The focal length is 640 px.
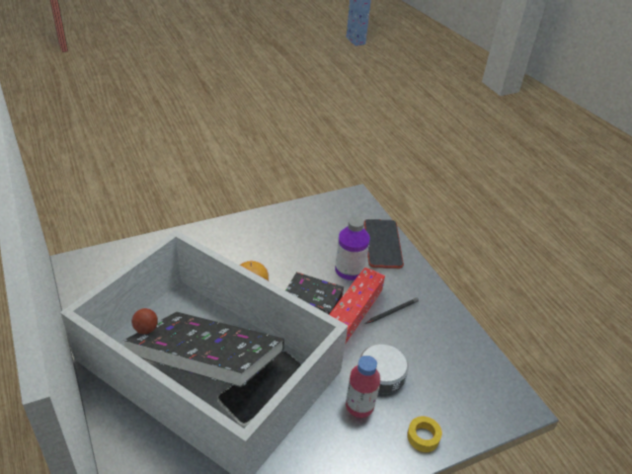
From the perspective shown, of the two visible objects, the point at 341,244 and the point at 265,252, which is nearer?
the point at 341,244

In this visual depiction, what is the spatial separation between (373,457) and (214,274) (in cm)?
42.4

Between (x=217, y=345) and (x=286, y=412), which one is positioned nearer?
(x=286, y=412)

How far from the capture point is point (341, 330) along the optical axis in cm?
102.9

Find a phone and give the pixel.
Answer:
(383, 244)

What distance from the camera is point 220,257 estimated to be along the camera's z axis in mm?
1138

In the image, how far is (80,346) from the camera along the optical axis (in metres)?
1.05

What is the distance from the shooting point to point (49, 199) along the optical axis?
264.3 cm

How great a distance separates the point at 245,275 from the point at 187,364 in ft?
0.64

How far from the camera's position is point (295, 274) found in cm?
124.8

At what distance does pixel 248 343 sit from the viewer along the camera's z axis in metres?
1.05

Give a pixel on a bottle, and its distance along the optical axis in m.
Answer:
(352,250), 1.233 m

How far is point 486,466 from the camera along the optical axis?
1.86 m

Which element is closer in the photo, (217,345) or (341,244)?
(217,345)

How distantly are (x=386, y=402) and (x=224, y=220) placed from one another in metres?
0.55

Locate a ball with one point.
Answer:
[144, 321]

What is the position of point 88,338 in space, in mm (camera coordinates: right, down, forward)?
(-359, 160, 1007)

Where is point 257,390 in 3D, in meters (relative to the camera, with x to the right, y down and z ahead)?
(-0.098, 0.255, 1.061)

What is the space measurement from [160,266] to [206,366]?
0.27 metres

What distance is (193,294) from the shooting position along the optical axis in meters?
1.23
